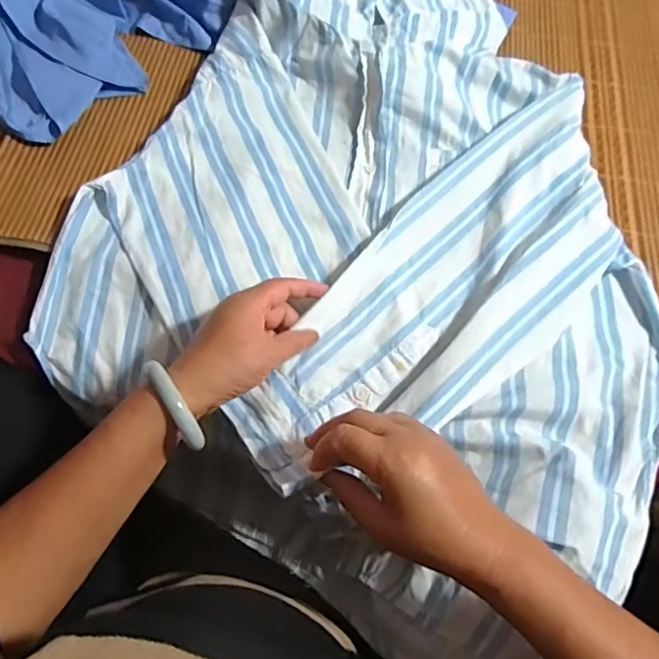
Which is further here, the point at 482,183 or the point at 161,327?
the point at 482,183

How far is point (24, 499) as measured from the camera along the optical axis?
0.360 m

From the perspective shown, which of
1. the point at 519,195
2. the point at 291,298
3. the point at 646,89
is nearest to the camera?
the point at 291,298

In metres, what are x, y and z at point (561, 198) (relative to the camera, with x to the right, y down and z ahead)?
(0.222, -0.131, 0.571)

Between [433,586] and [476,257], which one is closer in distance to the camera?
[433,586]

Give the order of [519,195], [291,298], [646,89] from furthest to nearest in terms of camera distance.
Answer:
[646,89]
[519,195]
[291,298]

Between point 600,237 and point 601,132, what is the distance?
0.171 meters

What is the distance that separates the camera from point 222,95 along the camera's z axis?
56.4 centimetres

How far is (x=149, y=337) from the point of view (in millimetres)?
480

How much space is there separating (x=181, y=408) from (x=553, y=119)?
484 mm

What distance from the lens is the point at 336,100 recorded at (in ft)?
1.929

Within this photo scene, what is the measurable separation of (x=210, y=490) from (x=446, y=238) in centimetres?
36.6

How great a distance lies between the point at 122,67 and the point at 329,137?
242mm

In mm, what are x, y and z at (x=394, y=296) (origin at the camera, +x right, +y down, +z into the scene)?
(54, -32, 509)

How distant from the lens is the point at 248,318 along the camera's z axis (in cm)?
42.2

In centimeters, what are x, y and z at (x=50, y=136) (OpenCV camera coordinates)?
(-28.6, -19.8, 52.0)

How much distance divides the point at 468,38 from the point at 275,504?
1.800ft

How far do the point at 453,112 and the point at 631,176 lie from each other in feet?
0.667

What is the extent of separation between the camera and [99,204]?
0.495 m

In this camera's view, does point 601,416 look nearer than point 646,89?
Yes

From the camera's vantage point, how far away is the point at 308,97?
58.9 cm

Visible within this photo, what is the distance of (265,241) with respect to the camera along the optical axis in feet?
1.707

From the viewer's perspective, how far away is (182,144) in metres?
0.538
